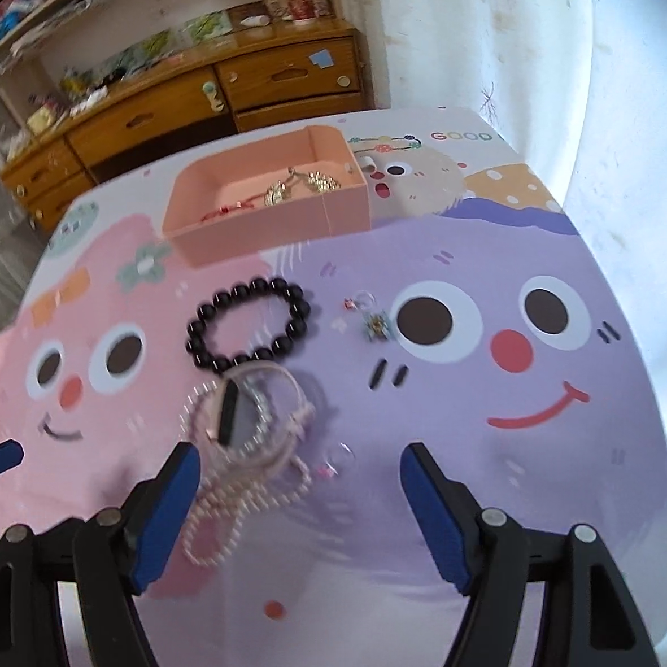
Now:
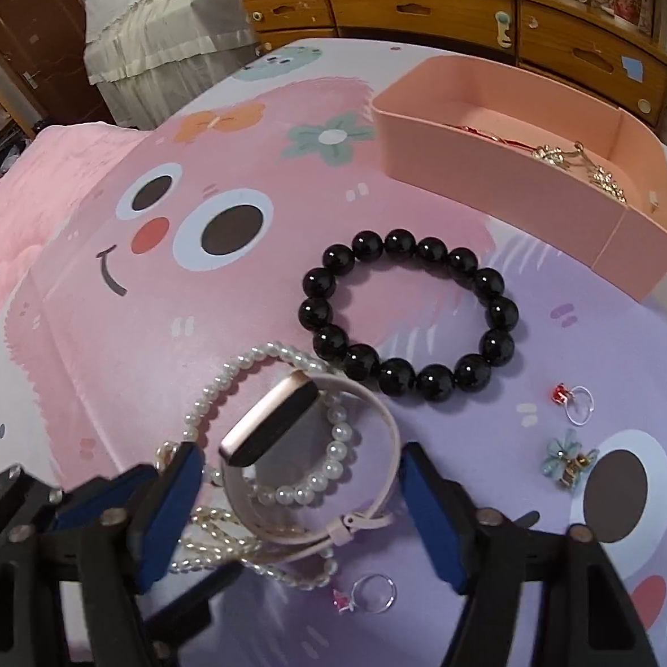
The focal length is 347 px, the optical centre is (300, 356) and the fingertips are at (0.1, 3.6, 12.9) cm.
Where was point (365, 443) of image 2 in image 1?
[274, 395]
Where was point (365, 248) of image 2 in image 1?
[206, 314]
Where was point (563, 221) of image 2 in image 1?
[299, 225]
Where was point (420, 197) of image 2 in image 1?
[217, 269]
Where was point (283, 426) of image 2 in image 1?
[231, 412]
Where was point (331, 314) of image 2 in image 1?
[211, 355]
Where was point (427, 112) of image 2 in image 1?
[193, 214]
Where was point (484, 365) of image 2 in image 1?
[299, 321]
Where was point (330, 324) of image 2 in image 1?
[215, 359]
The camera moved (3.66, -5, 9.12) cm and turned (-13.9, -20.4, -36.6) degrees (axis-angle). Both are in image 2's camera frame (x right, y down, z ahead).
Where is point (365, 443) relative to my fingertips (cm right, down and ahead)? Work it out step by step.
In image 1: (274, 395)
Lens distortion: small
Without the rotation = (274, 395) rotated by (13.9, 20.4, 36.6) degrees = (400, 331)
Disparity in y = 331 − 443 = -112 px
Pixels from centre = 331 − 356 = -25 px
Depth = (focal length × move down − pixels from centre × move ahead) ÷ disparity = (347 × (-5) − (-25) × 9.12) ÷ (-112) = (-1735 − (-228)) ÷ (-112) = -1507 ÷ (-112) = 13.5 cm
Right of the camera = (x − centre x) × depth ÷ focal length = (365 − 300) × 13.5 ÷ 347 = 2.5 cm
Down from the camera = (y − centre y) × depth ÷ focal length = (443 − 356) × 13.5 ÷ 347 = 3.4 cm
From the fingertips = (right, down, depth) − fingertips = (2.5, 3.4, 13.5) − (0.1, 3.6, 12.9) = (2.4, -0.2, 0.6) cm
Would the fingertips close on that exact spot? maybe
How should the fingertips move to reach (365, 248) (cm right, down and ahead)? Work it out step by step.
In image 1: (206, 314)
Lens distortion: too large to triangulate
Depth ≈ 15.3 cm
Right of the camera ≈ 3.0 cm
Down from the camera ≈ -5.0 cm
From the fingertips = (right, down, depth) − fingertips = (3.0, -5.0, 15.3) − (0.1, 3.6, 12.9) = (2.9, -8.6, 2.4) cm
Would the fingertips close on that exact spot? no
